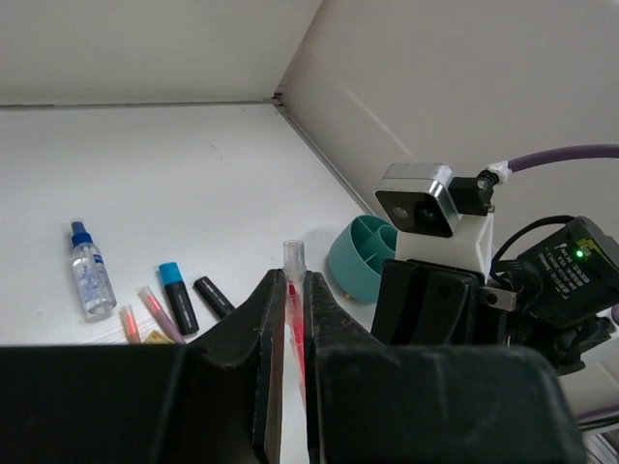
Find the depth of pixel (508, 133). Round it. 70 centimeters
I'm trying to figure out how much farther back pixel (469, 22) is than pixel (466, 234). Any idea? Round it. 47 centimeters
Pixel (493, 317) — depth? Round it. 20 centimeters
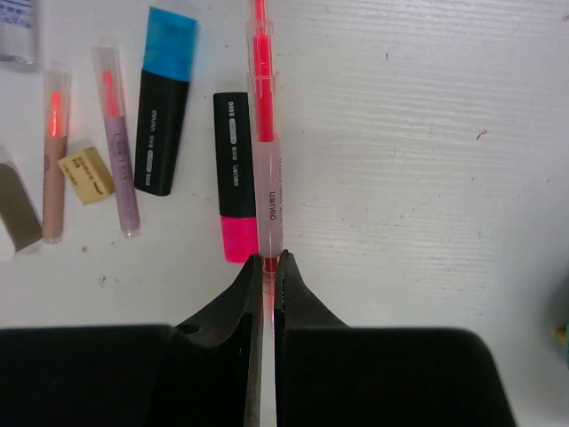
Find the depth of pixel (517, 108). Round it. 19 centimeters
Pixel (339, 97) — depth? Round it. 20 centimeters
